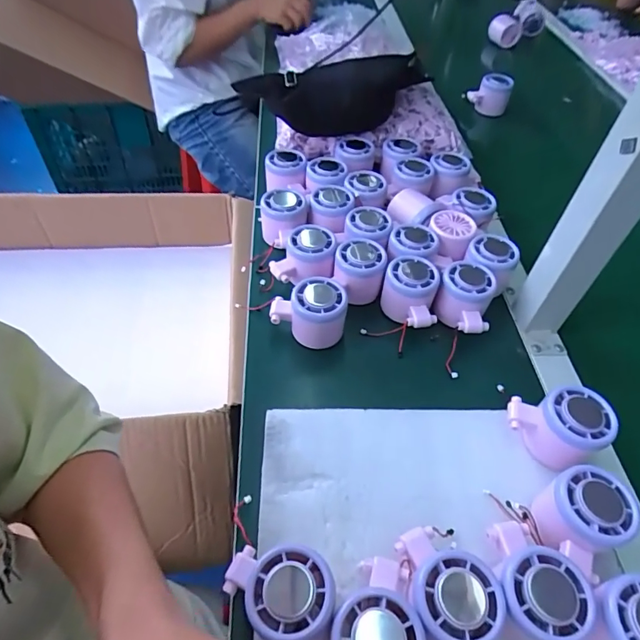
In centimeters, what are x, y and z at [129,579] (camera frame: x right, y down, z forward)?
(-10.0, 13.5, 23.7)

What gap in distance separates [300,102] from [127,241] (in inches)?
15.64

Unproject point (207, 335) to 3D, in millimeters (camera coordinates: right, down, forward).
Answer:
(-196, 28, 788)

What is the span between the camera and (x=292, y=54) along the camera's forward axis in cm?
101.4

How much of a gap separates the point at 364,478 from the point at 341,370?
0.135 m

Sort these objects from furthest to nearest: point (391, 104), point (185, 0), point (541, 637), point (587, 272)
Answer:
point (185, 0) → point (391, 104) → point (587, 272) → point (541, 637)

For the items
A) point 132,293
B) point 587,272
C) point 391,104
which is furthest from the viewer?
point 132,293

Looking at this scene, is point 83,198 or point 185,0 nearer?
point 83,198

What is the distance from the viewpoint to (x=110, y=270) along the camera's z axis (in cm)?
79.4

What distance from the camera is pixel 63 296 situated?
0.773 m

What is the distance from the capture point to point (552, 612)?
0.279 metres

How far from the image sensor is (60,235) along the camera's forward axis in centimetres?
82.7

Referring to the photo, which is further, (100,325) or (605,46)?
(605,46)

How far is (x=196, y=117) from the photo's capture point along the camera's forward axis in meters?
1.137

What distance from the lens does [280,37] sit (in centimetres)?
101.2

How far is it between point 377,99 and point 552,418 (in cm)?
53.6

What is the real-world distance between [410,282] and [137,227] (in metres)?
0.569

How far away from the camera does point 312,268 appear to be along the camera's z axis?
0.488 m

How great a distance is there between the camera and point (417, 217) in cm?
55.4

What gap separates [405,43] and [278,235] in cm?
89.8

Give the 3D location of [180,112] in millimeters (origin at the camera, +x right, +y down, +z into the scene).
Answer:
(-352, -526, 1149)

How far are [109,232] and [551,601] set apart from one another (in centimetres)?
83.1
